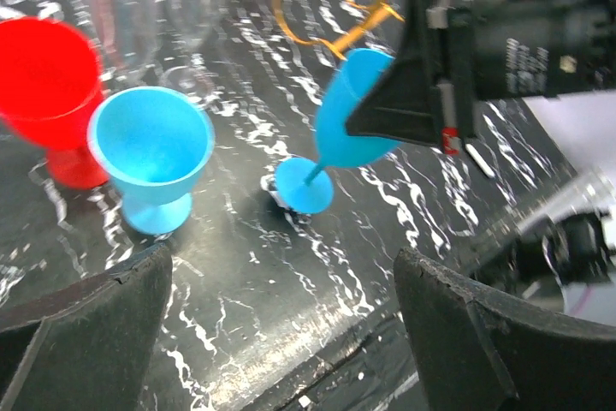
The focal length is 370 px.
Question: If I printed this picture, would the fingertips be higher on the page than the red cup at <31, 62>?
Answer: No.

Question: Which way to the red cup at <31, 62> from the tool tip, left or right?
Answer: Left, that's it.

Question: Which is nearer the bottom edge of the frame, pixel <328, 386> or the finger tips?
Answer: Pixel <328, 386> is nearer the bottom of the frame than the finger tips.

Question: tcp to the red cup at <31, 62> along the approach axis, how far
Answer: 195 mm ahead.

